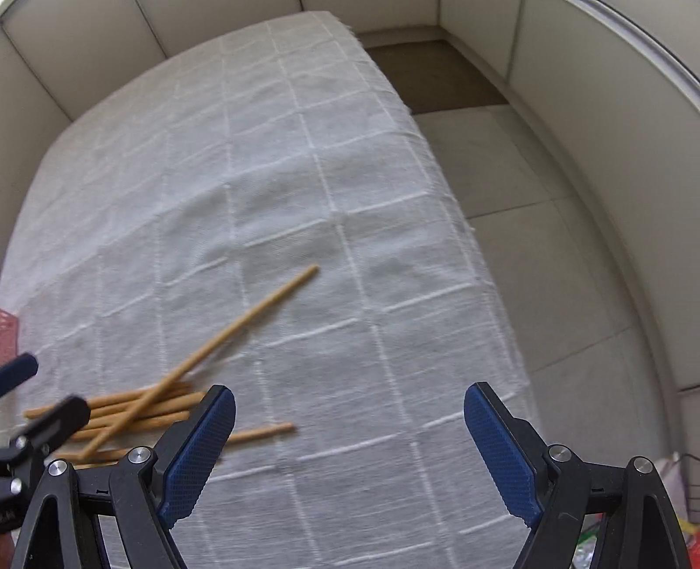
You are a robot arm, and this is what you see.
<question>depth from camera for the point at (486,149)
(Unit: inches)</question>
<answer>about 24.2 inches</answer>
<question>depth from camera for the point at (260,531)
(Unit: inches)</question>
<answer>about 5.2 inches</answer>
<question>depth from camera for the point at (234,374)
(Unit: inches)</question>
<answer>about 6.6 inches</answer>
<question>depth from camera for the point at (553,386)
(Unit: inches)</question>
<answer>about 17.6 inches</answer>
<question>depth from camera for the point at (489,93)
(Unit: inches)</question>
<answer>about 26.6 inches</answer>
